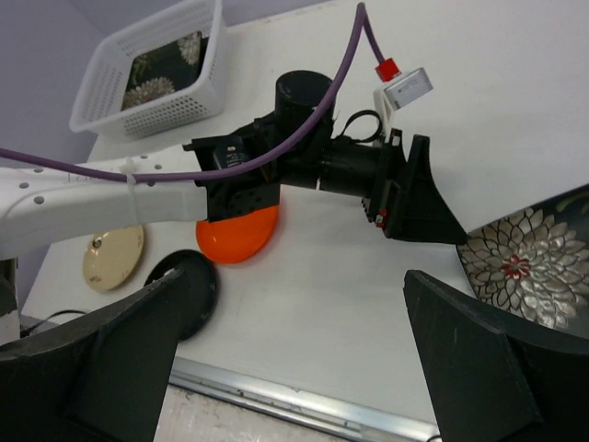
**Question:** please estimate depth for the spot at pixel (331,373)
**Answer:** Its depth is about 0.437 meters.

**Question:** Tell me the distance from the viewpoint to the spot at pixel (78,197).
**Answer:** The spot at pixel (78,197) sits about 0.287 meters away.

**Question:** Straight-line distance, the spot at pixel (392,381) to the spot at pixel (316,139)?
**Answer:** They're about 0.281 meters apart.

